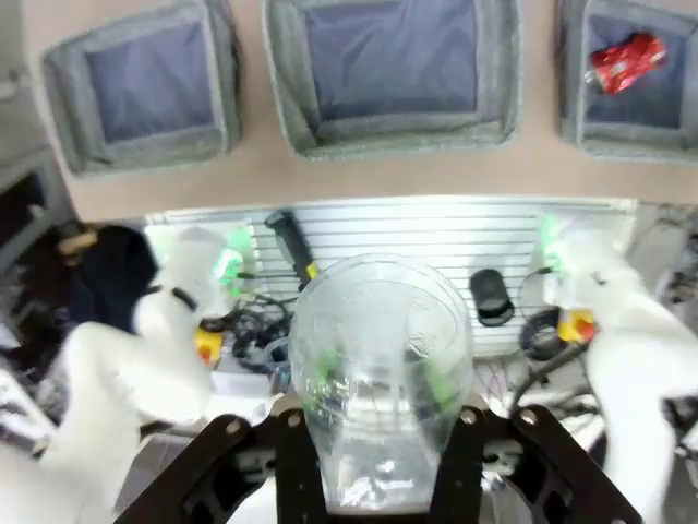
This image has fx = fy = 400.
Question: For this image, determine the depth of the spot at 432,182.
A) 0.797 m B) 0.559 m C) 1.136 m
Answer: B

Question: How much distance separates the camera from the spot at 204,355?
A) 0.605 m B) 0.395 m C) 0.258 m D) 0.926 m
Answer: D

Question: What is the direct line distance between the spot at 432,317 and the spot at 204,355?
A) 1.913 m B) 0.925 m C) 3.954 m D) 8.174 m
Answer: B

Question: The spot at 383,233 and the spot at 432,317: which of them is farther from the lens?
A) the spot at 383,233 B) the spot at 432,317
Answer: A

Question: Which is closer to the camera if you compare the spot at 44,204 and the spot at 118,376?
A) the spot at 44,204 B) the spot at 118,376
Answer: B

